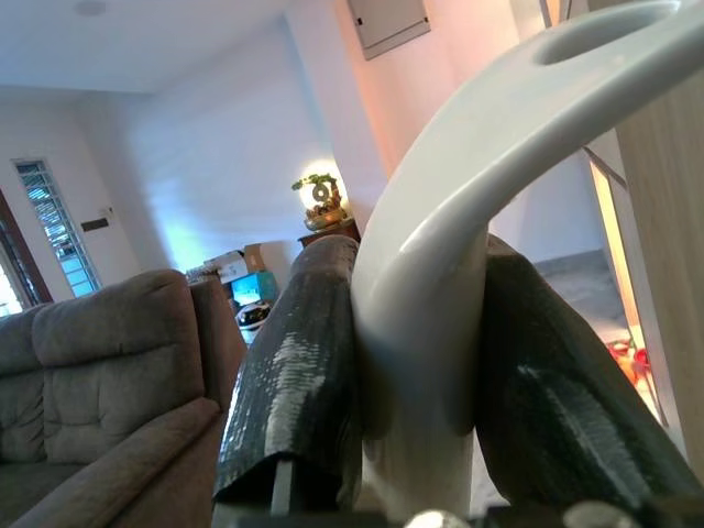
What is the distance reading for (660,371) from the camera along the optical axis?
1031 mm

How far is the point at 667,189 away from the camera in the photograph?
2.616 ft

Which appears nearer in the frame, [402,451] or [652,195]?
[402,451]

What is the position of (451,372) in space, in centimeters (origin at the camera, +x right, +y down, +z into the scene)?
(1.4, 1.6, 6.4)

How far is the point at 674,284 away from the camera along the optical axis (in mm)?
837

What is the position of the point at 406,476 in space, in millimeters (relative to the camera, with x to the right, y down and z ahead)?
(9, 38, 78)

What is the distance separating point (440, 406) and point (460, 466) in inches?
0.88

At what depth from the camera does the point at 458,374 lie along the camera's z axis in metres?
0.064

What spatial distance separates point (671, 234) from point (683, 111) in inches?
8.50

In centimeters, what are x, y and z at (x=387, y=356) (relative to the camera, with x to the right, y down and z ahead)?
(0.5, 1.5, 6.6)

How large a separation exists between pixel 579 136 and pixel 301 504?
0.284 ft

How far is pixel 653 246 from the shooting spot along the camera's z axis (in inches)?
32.75

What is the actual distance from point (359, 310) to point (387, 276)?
10 millimetres

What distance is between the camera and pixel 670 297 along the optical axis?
33.28 inches

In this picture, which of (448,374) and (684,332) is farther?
(684,332)

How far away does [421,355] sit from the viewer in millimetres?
63

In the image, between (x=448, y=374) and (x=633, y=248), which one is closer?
(x=448, y=374)

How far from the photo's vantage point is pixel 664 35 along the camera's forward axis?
0.252 feet

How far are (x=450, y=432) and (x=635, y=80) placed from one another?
0.069 m

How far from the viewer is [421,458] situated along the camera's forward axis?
2.97 inches
